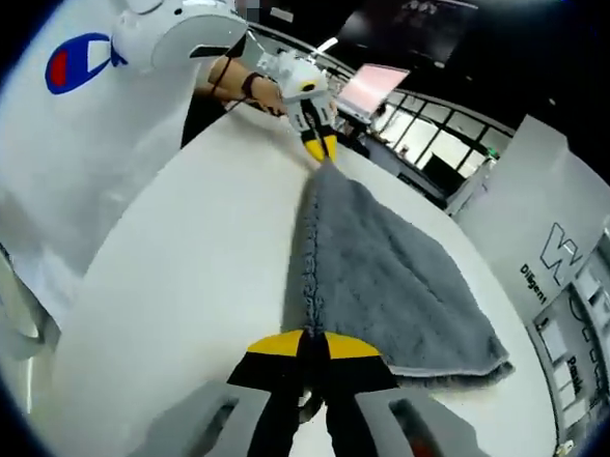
[request] Estimate the real-world distance between the spot at 294,208 and the spot at 349,365.
[reply] My estimate is 188 mm.
[request] Out of the spot at 186,244 and the spot at 294,208, which one is the farther away?
[reply] The farther one is the spot at 294,208.
[request] Estimate depth: the spot at 151,330.
[reply] Somewhere near 77 mm.
[request] Compared with the spot at 448,158, is the spot at 233,206 closer to the camera? Reply YES or NO.
[reply] YES
[request] How far does the spot at 349,365 lie from the point of view of this shot?
[reply] Roughly 74 mm from the viewpoint.
[request] camera to the spot at 415,158 distance pls
[reply] Looks like 3520 mm.
[request] Please determine how far apart the spot at 415,158 and the spot at 151,330 are.
[reply] 4246 mm
